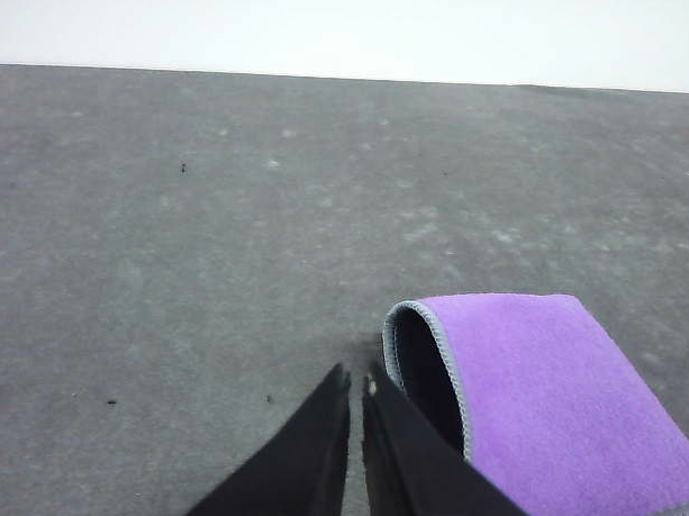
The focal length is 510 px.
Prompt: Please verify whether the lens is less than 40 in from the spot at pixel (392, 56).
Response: Yes

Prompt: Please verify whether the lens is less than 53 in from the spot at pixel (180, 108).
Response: Yes

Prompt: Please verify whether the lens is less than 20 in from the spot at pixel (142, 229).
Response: Yes

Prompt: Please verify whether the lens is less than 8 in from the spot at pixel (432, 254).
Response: No

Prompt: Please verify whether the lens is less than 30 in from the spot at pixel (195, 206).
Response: Yes

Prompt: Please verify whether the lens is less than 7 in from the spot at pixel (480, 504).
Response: Yes

